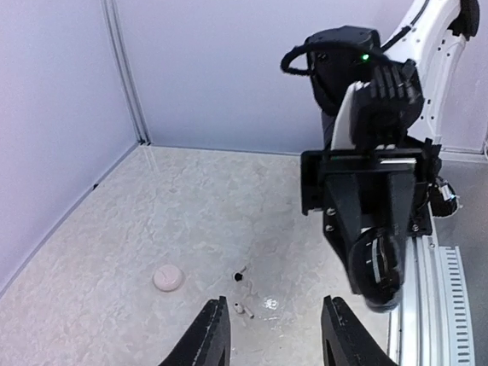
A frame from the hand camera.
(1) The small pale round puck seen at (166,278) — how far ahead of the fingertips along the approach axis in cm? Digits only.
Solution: 25.7
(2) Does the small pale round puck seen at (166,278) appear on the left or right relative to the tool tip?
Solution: left
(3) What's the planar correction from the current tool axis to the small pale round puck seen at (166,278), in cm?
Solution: left: 17.1, down: 28.0
